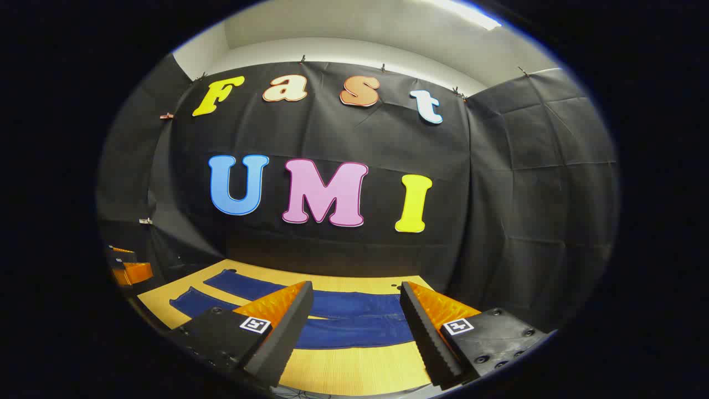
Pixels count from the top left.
Please tell me the depth of the point at x=309, y=265 as seen from the camera. Answer: approximately 74.6 centimeters
Give the depth of the point at x=443, y=252 relative to the camera. Answer: approximately 86.5 centimeters
Check which of the point at x=336, y=299 and the point at x=323, y=248 is farther from the camera. Answer: the point at x=323, y=248
how far away is the point at x=443, y=252 from the point at x=323, y=248 Answer: approximately 64.8 centimeters
